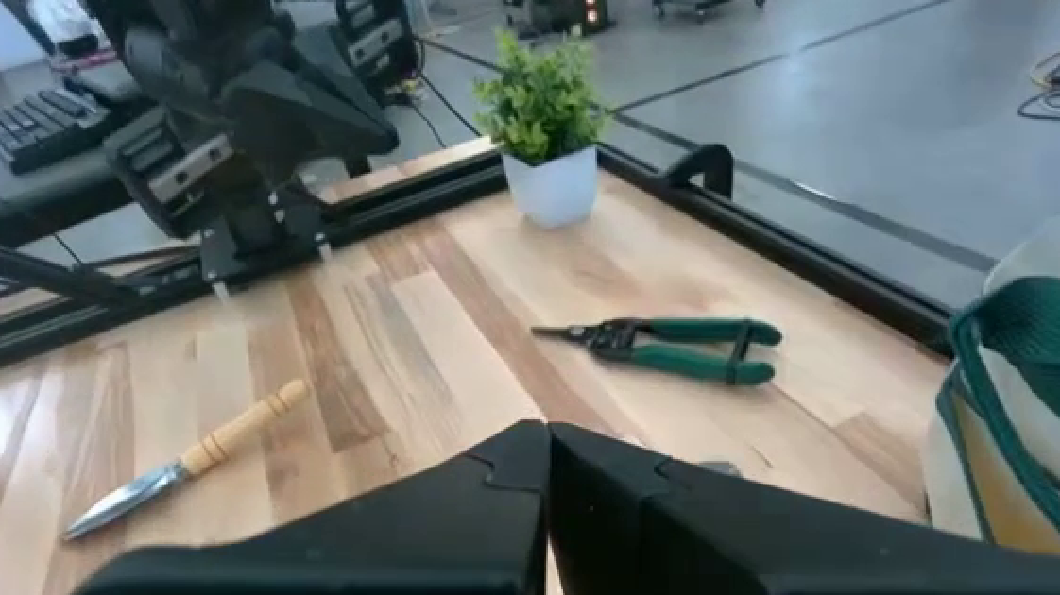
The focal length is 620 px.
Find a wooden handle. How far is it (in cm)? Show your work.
Position in the image: (212, 450)
Endpoints: (186, 467), (307, 386)
Span in pixels = √((307 - 186)² + (467 - 386)²) = 146 px
True span ≈ 9.1 cm
Distance = focal length × true span / span in pixels = 620 × 9.1 / 146 = 38.6 cm
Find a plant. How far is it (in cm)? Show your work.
Position in the image: (545, 119)
Endpoints: (475, 92), (601, 109)
Span in pixels = √((601 - 475)² + (109 - 92)²) = 127 px
True span ≈ 11.0 cm
Distance = focal length × true span / span in pixels = 620 × 11.0 / 127 = 53.7 cm
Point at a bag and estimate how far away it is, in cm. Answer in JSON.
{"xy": [1009, 433], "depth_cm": 18.8}
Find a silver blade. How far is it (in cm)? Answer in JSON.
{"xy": [153, 482], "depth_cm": 38.9}
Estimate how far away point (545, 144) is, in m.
0.518
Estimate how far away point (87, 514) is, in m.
0.379
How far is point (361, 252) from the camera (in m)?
0.614
